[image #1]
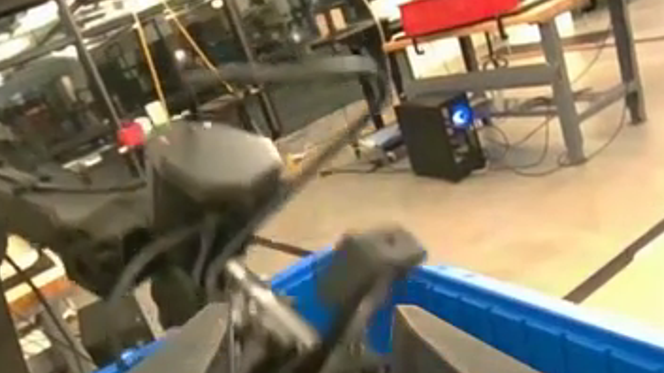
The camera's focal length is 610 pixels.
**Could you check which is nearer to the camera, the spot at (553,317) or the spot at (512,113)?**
the spot at (553,317)

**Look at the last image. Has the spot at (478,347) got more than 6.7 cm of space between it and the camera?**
yes

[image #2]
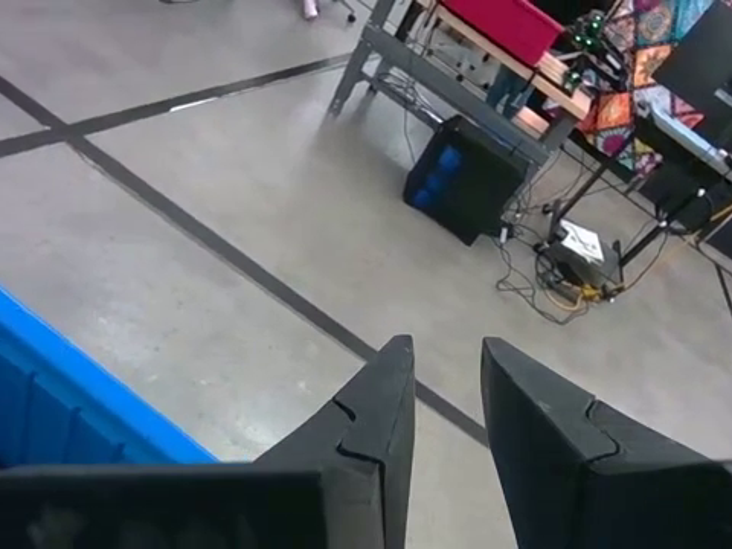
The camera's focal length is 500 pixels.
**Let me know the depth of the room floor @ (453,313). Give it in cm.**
227.8 cm

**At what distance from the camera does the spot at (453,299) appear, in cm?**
235.2 cm

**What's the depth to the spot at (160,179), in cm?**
208.4 cm

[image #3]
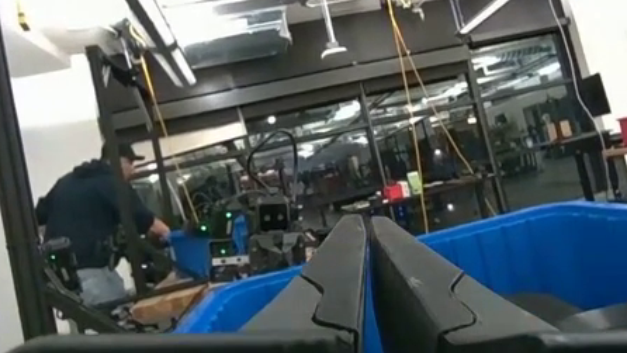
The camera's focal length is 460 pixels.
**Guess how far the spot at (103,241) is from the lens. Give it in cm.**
222.4 cm

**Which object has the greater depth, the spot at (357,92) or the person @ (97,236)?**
the spot at (357,92)

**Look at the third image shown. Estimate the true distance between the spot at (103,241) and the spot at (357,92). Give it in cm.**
361.8 cm

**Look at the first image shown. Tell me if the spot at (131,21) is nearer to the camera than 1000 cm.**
yes

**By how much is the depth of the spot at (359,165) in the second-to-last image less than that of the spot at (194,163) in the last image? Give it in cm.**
228.2 cm

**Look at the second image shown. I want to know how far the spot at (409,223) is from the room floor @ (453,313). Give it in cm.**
60.2 cm

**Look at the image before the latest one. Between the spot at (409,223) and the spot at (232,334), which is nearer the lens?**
the spot at (232,334)

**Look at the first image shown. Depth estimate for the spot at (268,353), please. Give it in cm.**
29.2 cm

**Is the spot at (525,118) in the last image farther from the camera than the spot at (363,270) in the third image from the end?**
yes

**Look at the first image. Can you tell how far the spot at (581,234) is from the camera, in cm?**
283.4 cm

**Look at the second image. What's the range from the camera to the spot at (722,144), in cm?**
246.5 cm

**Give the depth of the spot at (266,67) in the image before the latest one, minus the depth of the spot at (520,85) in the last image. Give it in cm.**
-189.3 cm

